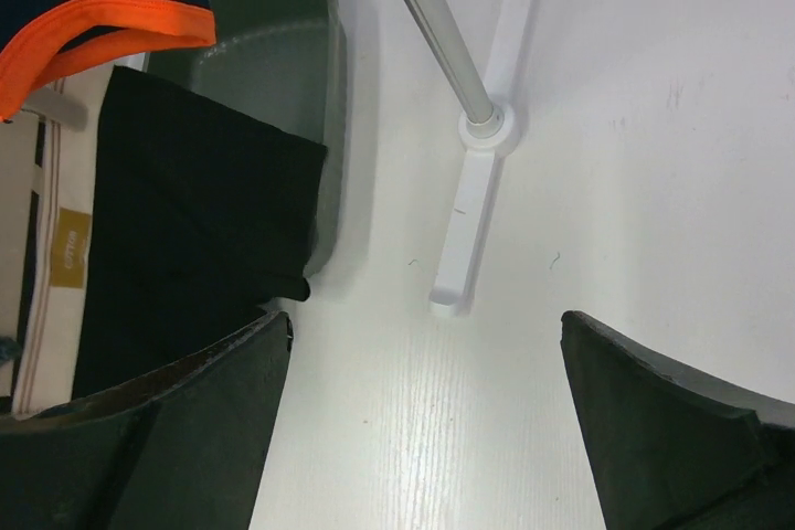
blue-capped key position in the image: no blue-capped key in this image
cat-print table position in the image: not in this picture
length estimate for the tan tag (meters): 0.056
